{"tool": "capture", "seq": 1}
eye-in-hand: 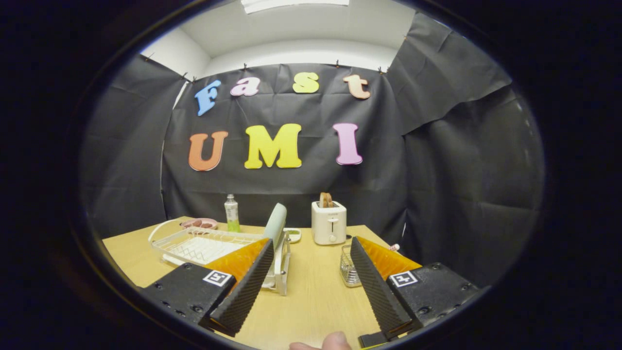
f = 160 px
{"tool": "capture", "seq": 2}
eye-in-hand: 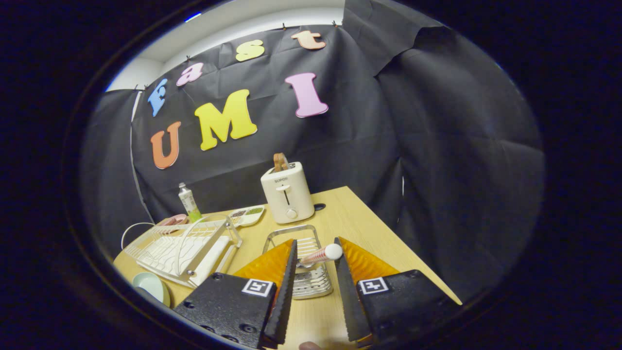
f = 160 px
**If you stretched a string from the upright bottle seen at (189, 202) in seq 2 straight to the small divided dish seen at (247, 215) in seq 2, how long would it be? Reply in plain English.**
0.26 meters or so.

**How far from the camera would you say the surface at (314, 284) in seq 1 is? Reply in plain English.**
About 0.28 meters.

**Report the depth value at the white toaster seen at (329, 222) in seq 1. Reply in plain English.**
Roughly 0.54 meters.

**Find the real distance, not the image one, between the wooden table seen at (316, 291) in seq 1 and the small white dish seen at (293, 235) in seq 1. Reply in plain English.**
0.40 meters

